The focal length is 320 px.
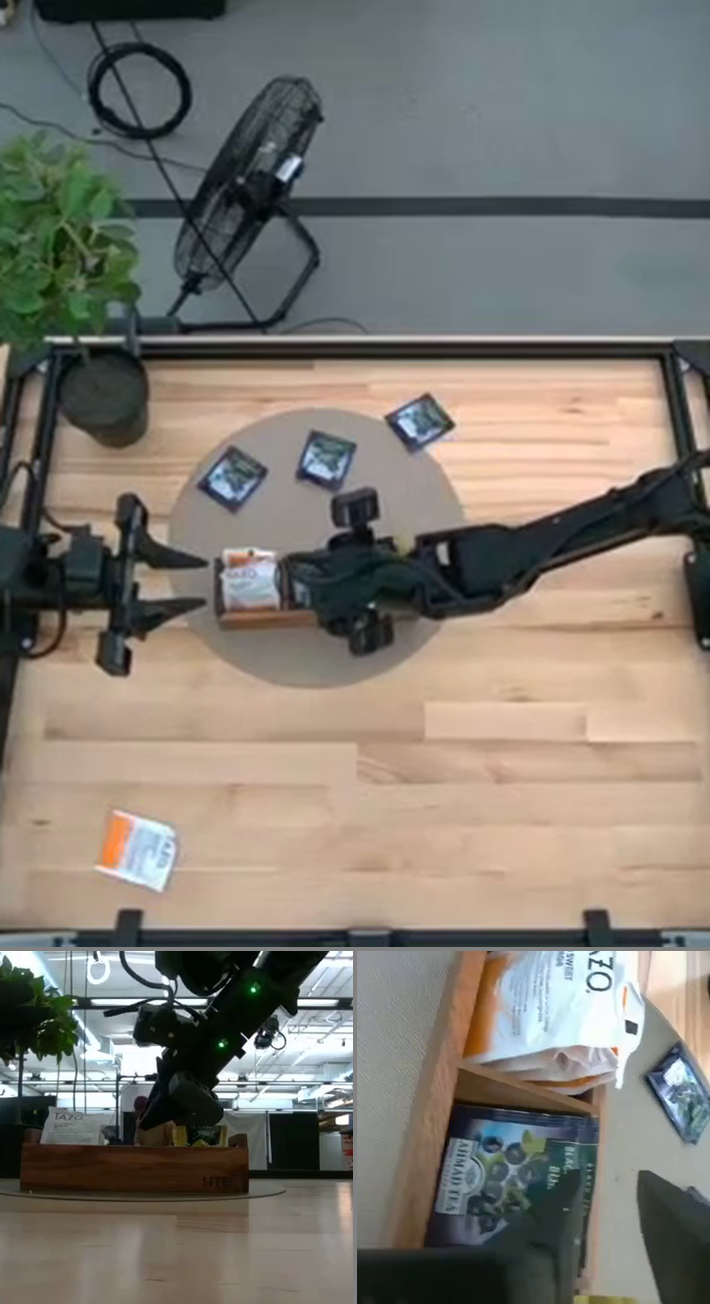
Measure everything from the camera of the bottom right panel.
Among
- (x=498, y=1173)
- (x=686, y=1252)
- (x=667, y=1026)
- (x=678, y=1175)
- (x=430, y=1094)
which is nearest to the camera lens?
(x=686, y=1252)

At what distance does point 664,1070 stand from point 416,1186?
21.8 centimetres

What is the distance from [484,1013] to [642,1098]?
5.87 inches

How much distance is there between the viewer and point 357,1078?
0.508ft

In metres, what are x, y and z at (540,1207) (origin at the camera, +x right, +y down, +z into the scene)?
(0.002, 0.019, 0.076)

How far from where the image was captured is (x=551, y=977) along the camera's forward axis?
128mm

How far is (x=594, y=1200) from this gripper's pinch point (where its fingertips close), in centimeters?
3.6

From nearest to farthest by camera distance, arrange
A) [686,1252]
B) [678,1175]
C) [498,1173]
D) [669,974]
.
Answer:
[686,1252] < [498,1173] < [678,1175] < [669,974]

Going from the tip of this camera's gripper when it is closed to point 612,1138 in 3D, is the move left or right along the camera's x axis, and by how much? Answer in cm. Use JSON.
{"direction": "right", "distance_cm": 2.8}

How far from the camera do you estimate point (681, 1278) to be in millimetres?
68

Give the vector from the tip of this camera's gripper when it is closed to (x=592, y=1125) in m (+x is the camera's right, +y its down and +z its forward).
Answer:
(0.001, -0.020, 0.043)

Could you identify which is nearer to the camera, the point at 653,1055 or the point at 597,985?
the point at 597,985

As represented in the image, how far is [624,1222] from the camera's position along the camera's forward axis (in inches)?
8.20

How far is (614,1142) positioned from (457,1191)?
4.72 inches

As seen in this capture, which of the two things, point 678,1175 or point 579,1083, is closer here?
point 579,1083

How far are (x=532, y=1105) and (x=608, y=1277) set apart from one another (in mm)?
122

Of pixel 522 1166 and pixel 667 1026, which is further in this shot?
pixel 667 1026

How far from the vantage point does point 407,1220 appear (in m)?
0.107

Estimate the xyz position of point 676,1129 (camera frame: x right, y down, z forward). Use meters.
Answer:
(0.122, 0.002, 0.255)

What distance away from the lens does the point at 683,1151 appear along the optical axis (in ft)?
0.831

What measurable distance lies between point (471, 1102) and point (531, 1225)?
0.322 feet

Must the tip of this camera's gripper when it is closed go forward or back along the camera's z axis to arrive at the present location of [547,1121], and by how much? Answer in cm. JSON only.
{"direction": "forward", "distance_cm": 4.5}

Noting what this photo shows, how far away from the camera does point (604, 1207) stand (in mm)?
203

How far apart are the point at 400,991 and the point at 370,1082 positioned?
5.1 centimetres

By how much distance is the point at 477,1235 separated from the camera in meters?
0.135

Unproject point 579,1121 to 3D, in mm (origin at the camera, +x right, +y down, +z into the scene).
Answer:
(22, -3, 150)

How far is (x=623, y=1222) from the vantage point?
208 millimetres
